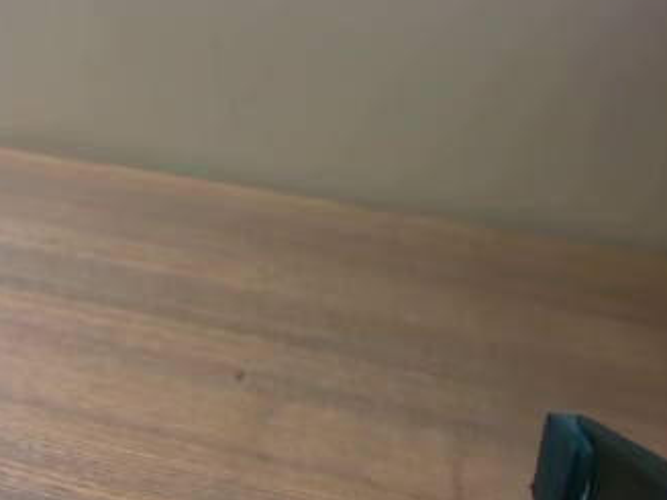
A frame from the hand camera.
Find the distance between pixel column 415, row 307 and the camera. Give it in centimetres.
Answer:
49.4 cm
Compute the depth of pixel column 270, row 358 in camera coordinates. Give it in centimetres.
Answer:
41.5 cm
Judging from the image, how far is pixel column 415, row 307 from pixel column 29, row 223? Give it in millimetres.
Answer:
308 mm
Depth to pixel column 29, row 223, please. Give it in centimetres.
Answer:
50.7 cm
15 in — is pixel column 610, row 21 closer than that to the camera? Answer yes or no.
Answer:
no
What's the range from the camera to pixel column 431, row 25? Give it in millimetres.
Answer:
574 mm
